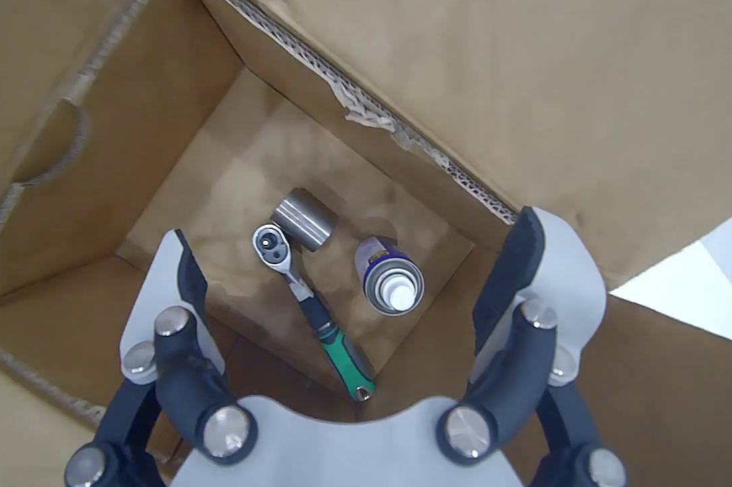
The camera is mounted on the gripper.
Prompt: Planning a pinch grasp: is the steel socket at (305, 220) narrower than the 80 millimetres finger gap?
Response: Yes.

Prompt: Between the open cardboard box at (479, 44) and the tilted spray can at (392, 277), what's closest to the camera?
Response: The open cardboard box.

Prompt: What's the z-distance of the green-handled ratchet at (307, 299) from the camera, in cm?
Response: 30 centimetres.

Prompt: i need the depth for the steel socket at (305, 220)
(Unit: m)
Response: 0.28 metres.

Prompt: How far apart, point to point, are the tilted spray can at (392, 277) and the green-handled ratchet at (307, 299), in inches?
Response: 5 inches.

